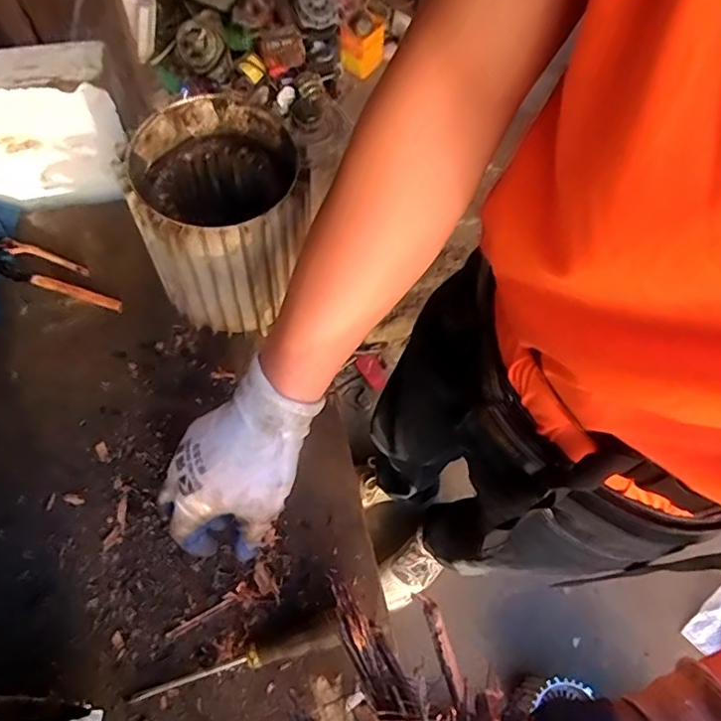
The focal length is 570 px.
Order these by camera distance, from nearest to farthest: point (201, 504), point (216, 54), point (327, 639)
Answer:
point (201, 504), point (327, 639), point (216, 54)

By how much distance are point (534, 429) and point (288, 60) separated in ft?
4.045

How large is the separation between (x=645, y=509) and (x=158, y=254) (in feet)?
1.438

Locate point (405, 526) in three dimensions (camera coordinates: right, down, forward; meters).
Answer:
(0.101, 0.382, 1.263)

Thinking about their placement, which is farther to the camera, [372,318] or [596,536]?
[596,536]

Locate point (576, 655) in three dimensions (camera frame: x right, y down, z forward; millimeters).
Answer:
(471, 649, 1192)

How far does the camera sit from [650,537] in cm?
45.2

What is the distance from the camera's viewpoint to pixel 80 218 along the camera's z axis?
595 millimetres

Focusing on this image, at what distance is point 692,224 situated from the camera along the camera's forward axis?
22.5cm

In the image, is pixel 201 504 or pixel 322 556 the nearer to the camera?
pixel 201 504

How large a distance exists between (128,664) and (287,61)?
1339mm

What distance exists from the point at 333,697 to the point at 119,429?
294 millimetres

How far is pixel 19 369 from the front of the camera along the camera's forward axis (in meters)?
0.522

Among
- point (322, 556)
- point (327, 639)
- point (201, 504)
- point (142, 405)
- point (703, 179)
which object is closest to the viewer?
point (703, 179)

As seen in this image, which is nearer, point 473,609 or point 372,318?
point 372,318

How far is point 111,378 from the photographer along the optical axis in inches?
20.81

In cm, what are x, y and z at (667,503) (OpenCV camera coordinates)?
(22.0, 10.3, 40.3)

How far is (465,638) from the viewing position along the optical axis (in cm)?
113.7

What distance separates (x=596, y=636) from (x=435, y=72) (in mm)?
1270

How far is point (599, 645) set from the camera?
1.203 metres

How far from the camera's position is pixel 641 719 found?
21.6 centimetres

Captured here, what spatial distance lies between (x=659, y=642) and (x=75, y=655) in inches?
49.08

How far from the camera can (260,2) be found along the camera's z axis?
1306 millimetres
